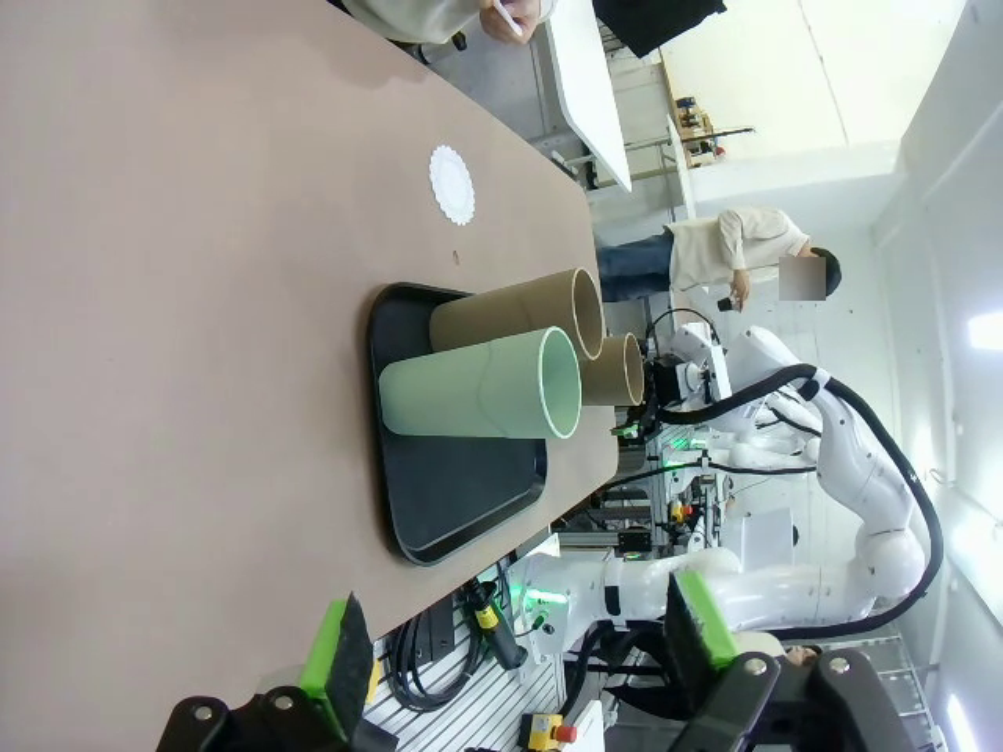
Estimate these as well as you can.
Along its longest axis, the pale mint green tumbler measures 0.17 m.
Measured across, the pale mint green tumbler comes to 0.07 m.
The distance from the pale mint green tumbler @ column 510, row 387 to the tan cup @ column 561, row 298 is 0.12 m.
